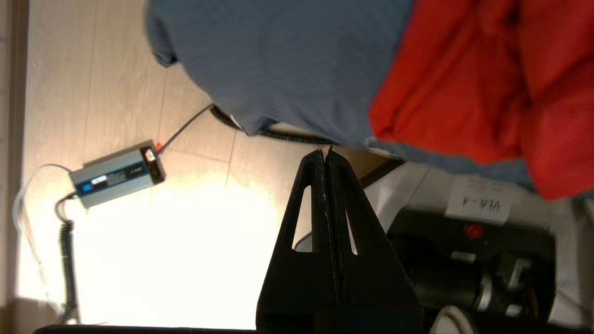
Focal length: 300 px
### Planning a pinch grasp on the grey power box: how wide is it?
114 millimeters.

### Length of the straight line joining the garment and the grey power box?
838 millimeters.

